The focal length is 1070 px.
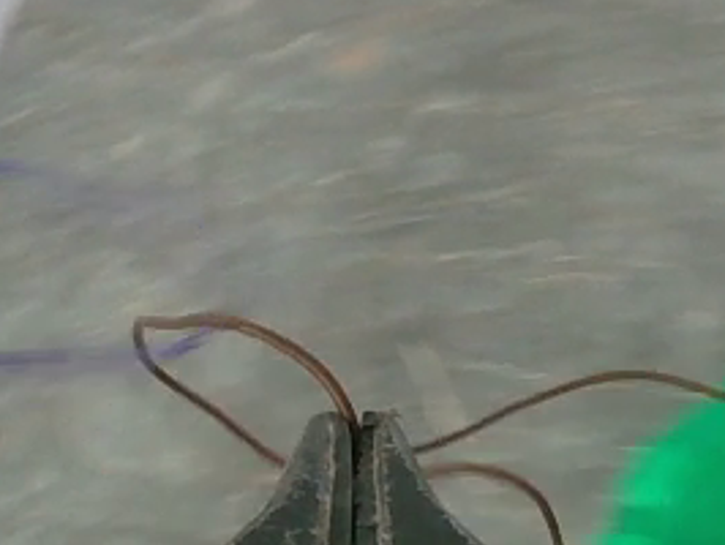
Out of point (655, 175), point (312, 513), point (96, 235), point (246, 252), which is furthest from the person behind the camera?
point (96, 235)

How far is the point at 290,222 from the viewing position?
1.418 ft

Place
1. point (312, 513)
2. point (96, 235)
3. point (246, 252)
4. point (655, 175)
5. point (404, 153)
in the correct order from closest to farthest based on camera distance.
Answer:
point (312, 513) → point (655, 175) → point (404, 153) → point (246, 252) → point (96, 235)

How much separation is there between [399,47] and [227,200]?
0.317 feet

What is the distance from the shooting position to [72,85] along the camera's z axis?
0.55m

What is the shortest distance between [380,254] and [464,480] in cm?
9.6

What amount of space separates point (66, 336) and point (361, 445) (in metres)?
0.37

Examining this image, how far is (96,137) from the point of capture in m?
0.52

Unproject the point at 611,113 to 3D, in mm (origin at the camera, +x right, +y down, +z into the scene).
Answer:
(86, -54, 368)

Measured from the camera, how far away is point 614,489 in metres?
0.32

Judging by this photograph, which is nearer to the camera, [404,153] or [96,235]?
[404,153]

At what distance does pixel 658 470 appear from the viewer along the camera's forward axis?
0.23m

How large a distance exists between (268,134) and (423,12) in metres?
0.08

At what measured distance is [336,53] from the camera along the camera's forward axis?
1.484ft

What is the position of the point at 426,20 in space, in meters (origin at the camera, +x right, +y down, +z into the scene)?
(0.026, -0.100, 0.430)

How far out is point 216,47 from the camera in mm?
497

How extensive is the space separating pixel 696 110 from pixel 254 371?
18.8 centimetres

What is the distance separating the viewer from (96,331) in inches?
18.62

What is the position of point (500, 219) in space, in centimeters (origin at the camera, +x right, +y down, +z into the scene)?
(4.9, -1.8, 37.7)

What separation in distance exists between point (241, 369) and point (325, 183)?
0.266 feet

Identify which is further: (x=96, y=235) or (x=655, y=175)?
(x=96, y=235)

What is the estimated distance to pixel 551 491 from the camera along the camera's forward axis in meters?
0.33
